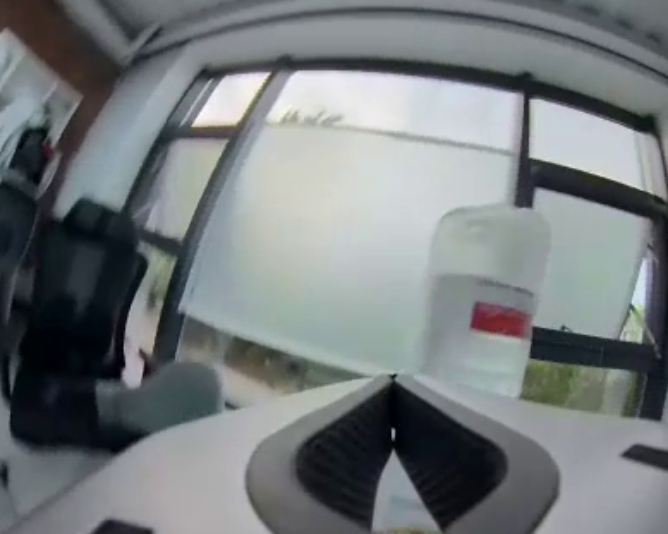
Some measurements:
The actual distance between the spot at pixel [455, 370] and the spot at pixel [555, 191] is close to 46.4 inches.
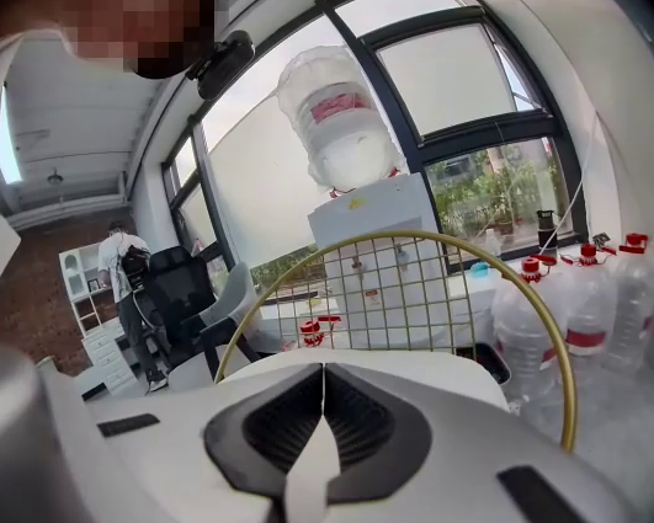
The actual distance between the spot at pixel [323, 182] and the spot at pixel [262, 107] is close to 51.7 inches.
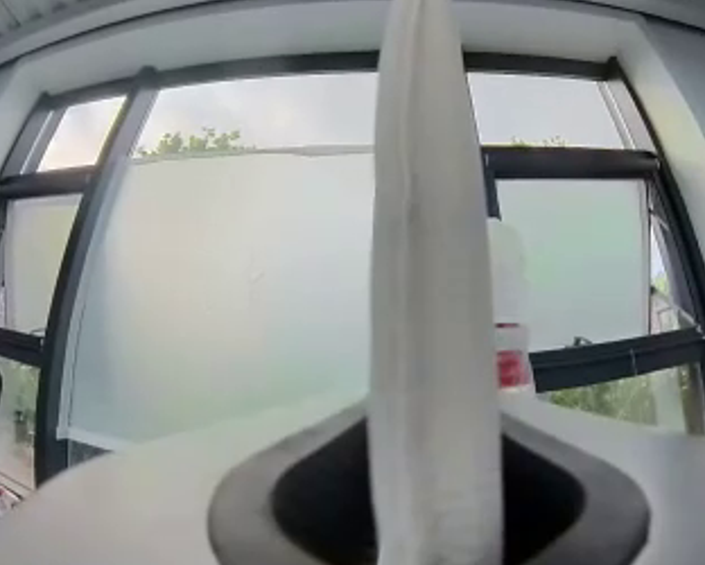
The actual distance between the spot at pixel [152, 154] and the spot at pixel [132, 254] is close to 20.3 inches.
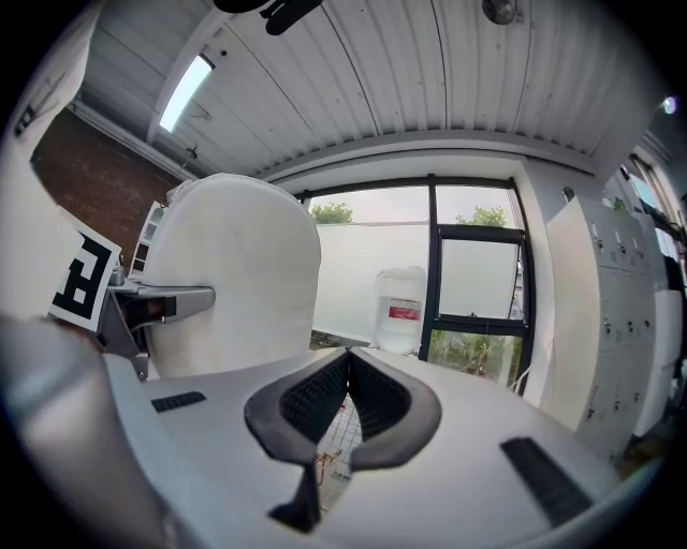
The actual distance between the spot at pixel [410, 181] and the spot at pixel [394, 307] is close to 62.3 inches.
